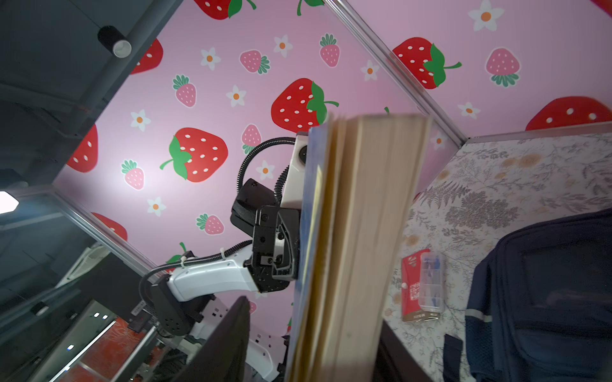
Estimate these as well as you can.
(1) How do pixel [540, 135] and pixel [207, 113] compare, which is closer to the camera?
Solution: pixel [540, 135]
(2) Quick one: depth of pixel [217, 103] (inches)? Roughly is fine.
Solution: 28
(3) I'd like the distance from the camera to pixel [404, 248]. Measure in inches. Roughly is fine.
Solution: 24
(4) Would pixel [112, 36] be farther from the viewpoint than pixel [154, 221]?
Solution: yes
(5) How far is it from pixel [154, 221] over to pixel [207, 113] (inches)? Roughly is fine.
Solution: 15
